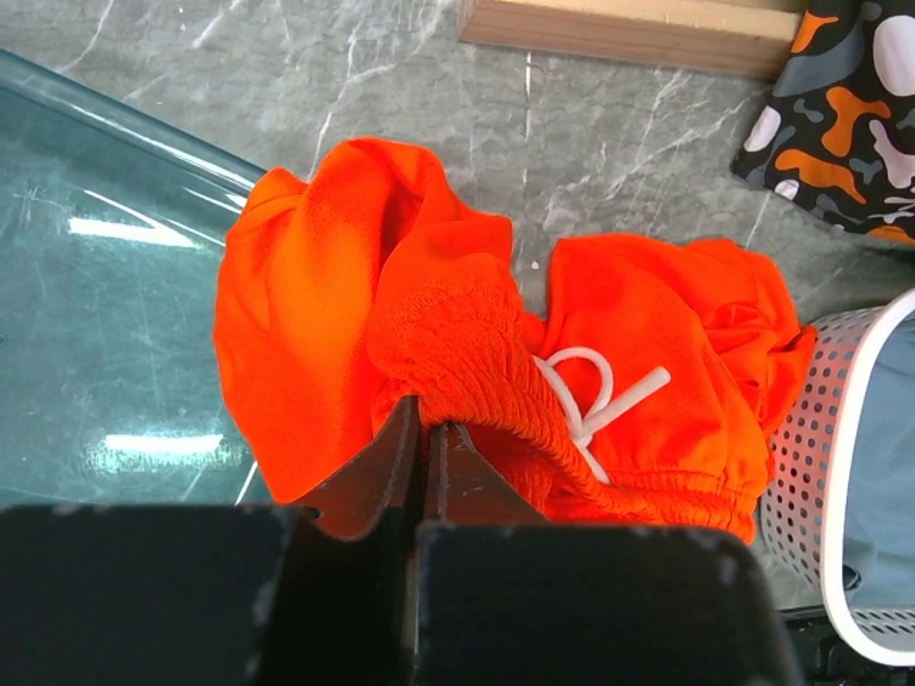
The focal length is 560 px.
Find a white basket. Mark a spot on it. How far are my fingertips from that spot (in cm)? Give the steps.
Where the fingertips would meet: pixel (433, 413), depth: about 14.9 cm
White basket: pixel (805, 499), depth: about 35.3 cm
Forward = object depth - fingertip depth = 35.3 - 14.9 = 20.4 cm
Right of the fingertips: about 22.9 cm
Down from the fingertips: about 8.0 cm
Distance = sqrt(forward^2 + right^2 + down^2) = sqrt(20.4^2 + 22.9^2 + 8.0^2) = 31.7 cm
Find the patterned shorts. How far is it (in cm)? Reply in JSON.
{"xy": [831, 143], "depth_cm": 35.6}
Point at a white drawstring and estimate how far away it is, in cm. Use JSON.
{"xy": [605, 410], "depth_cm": 28.5}
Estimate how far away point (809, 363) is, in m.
0.367
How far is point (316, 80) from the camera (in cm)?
31.8
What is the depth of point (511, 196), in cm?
35.1
